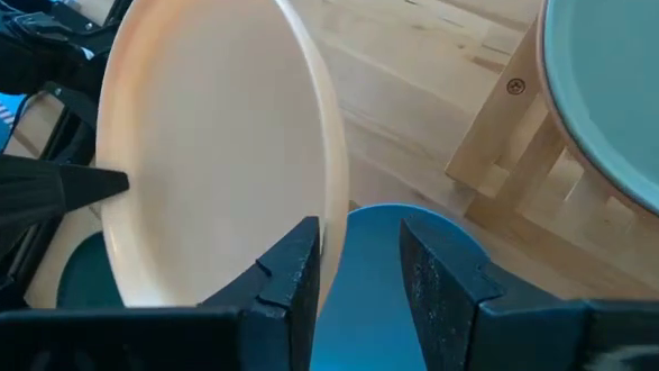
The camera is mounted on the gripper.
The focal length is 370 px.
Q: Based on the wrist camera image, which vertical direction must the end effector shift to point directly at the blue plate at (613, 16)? Needs to go up.
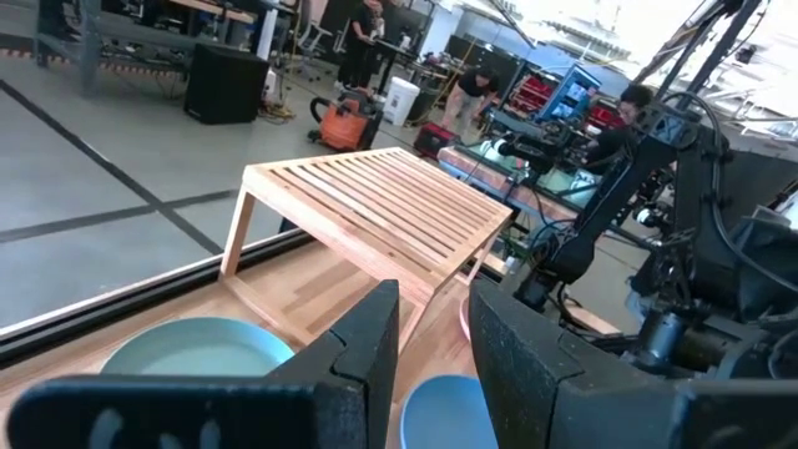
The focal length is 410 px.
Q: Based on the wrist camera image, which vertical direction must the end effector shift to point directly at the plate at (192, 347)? Needs to go down.
